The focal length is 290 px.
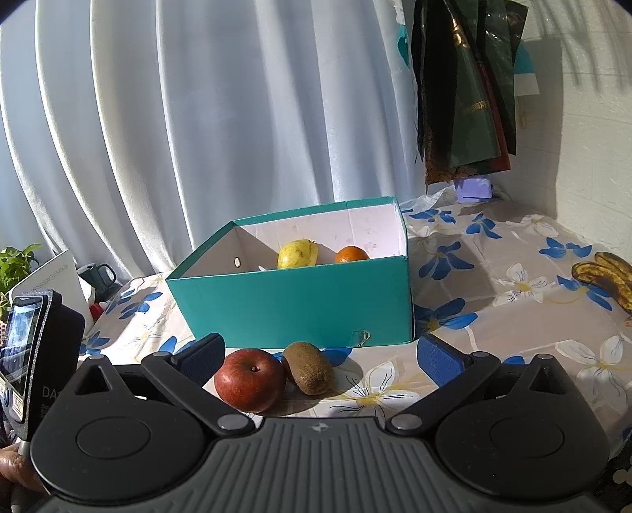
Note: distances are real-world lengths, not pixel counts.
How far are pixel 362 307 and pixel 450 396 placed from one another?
9.03 inches

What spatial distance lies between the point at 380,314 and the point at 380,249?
20.6 cm

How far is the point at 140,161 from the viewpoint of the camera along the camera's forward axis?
1.718ft

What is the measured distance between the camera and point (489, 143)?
0.355 meters

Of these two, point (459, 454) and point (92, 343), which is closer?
point (459, 454)

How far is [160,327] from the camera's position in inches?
17.18

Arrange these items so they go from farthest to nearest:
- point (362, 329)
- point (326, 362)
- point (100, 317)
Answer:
point (100, 317), point (362, 329), point (326, 362)

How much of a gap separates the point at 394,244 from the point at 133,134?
0.579m

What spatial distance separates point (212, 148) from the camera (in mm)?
556

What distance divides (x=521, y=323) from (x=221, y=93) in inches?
25.67

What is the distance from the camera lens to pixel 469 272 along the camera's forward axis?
1.296 ft

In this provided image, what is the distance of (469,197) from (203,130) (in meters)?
0.541

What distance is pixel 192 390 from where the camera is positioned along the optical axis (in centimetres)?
6.7

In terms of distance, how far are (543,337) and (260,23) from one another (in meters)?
0.726

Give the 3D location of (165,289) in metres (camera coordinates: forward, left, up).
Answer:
(0.577, 0.334, -0.052)

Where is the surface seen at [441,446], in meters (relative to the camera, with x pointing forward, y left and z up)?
(0.046, -0.024, -0.035)

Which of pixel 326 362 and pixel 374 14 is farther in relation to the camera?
pixel 374 14

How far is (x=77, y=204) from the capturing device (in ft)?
1.770

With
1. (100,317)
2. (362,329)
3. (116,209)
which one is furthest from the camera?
(116,209)

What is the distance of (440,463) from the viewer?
0.139ft

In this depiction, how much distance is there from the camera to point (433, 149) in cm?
44.3

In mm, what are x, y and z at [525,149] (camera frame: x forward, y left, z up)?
(484, -442, 250)

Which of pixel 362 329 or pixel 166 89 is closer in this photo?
pixel 362 329
